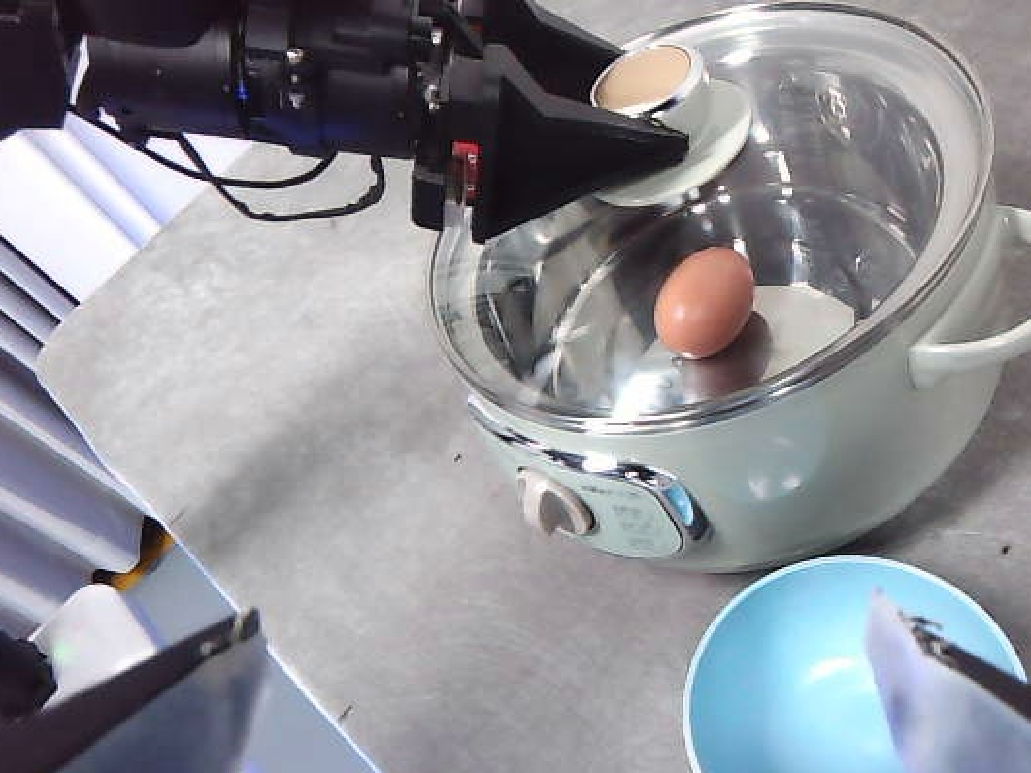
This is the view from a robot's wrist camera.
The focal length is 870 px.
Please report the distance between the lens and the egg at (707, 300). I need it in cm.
40.3cm.
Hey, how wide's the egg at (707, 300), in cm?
4.3cm.
